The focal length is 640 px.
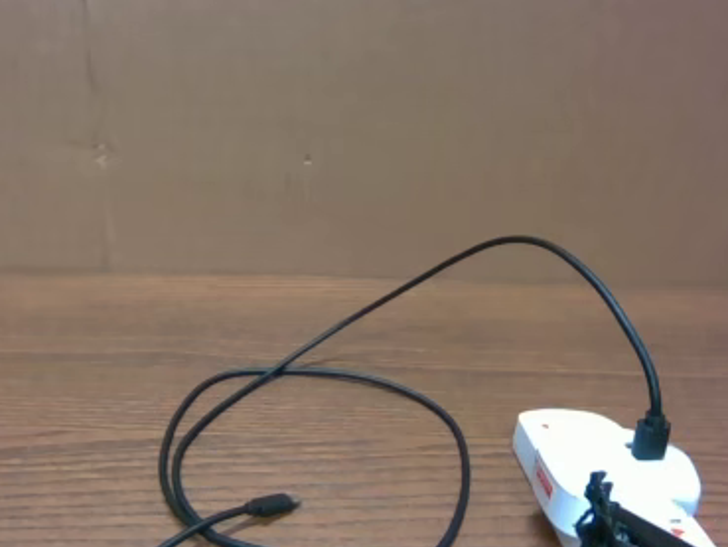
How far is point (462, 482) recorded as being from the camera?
37.7cm

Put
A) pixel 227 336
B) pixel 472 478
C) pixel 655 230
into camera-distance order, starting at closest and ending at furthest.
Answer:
pixel 472 478 → pixel 227 336 → pixel 655 230

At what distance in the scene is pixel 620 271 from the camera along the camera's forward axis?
67.3 cm

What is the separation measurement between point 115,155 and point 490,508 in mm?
442

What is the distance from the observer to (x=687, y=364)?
1.749 ft

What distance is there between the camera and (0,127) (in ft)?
1.821

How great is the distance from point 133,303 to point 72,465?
0.729 ft

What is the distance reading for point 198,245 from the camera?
617 mm

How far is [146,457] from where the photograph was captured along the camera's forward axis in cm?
37.0

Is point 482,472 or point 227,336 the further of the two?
point 227,336

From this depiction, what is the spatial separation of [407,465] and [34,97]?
1.488 ft

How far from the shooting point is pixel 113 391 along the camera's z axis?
0.428 meters

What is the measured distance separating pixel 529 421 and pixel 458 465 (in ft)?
0.161

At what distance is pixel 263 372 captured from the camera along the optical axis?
0.466m

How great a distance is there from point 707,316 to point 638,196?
0.125 metres

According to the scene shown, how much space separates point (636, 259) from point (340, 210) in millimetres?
296

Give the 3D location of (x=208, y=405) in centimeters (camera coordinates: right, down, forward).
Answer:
(-10.6, 9.0, 42.3)

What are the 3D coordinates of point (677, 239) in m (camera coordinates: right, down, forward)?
(0.299, -0.031, 0.667)

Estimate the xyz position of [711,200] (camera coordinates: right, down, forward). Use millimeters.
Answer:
(322, -67, 653)

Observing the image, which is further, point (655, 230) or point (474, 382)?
point (655, 230)

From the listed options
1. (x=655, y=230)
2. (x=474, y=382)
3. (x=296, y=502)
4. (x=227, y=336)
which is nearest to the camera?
(x=296, y=502)

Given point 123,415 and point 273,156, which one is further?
point 273,156

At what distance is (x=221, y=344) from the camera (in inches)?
19.75
